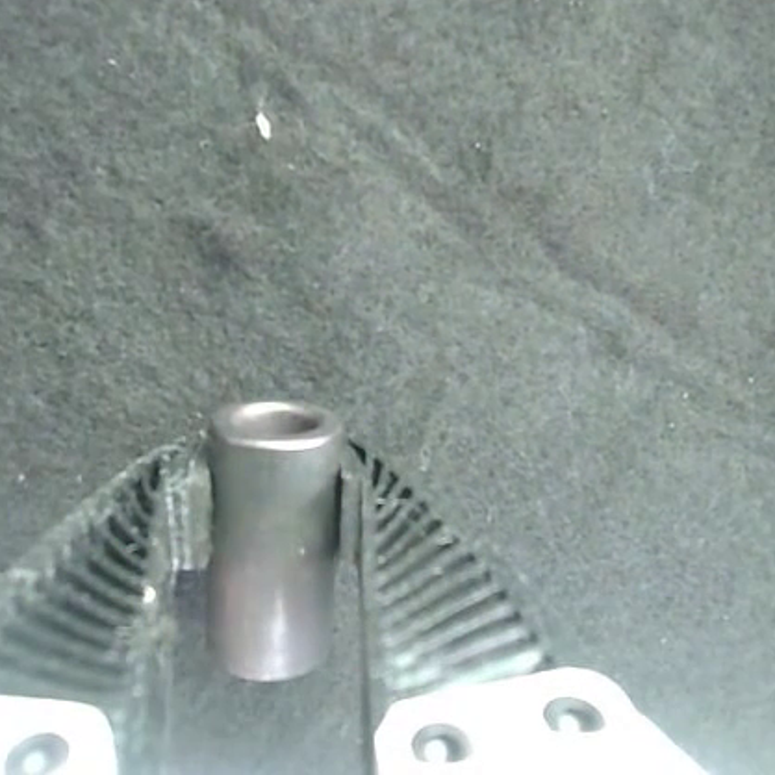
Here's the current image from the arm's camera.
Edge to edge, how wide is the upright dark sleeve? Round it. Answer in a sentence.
The width across the upright dark sleeve works out to 2 cm.
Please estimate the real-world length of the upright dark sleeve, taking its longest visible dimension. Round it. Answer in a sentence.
The object referred to as the upright dark sleeve is roughly 4 cm long.
